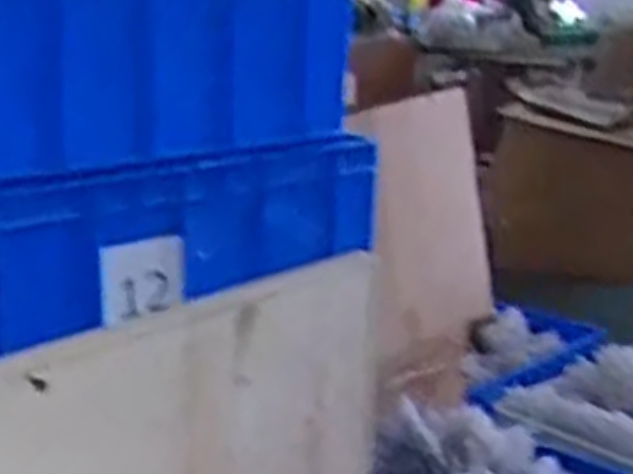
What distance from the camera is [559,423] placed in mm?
2452

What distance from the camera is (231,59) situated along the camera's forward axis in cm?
132.7

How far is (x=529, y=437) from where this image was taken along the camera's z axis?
2249 mm

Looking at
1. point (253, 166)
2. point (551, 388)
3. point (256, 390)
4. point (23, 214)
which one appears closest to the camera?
point (256, 390)

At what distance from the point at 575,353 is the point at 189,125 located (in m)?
1.730

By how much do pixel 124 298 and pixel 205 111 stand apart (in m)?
0.263

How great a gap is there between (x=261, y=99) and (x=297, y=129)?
61 millimetres

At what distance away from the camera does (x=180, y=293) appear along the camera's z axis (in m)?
1.258

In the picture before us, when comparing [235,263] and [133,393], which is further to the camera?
[235,263]

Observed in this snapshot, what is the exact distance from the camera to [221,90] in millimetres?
1319

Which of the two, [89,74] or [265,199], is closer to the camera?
[89,74]

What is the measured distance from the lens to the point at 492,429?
2208mm

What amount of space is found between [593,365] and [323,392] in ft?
6.818

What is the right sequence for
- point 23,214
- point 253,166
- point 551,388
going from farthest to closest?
point 551,388 → point 253,166 → point 23,214

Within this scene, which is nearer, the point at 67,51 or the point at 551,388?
the point at 67,51

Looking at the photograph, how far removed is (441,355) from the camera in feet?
7.991

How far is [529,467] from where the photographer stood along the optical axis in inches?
85.68

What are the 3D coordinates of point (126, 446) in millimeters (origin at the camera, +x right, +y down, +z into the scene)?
(-111, 122, 643)

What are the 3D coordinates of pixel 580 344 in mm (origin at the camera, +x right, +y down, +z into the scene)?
(657, 268, 2858)

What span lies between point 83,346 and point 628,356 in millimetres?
2357

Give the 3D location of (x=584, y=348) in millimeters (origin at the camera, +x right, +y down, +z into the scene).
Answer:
(660, 275, 2837)

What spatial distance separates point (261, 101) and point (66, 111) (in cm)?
28.8

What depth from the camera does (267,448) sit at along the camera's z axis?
0.748 metres
